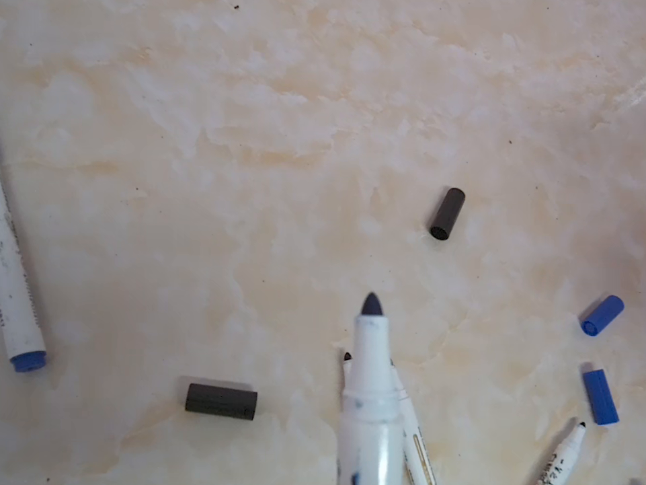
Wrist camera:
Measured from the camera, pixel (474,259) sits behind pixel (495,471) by 2 in.
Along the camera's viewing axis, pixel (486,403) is 11 in out.
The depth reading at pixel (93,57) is 11 in.
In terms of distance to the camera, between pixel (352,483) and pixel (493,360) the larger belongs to pixel (493,360).
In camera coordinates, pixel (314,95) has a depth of 13 in.
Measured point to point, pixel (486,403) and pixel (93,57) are 12 in apart.
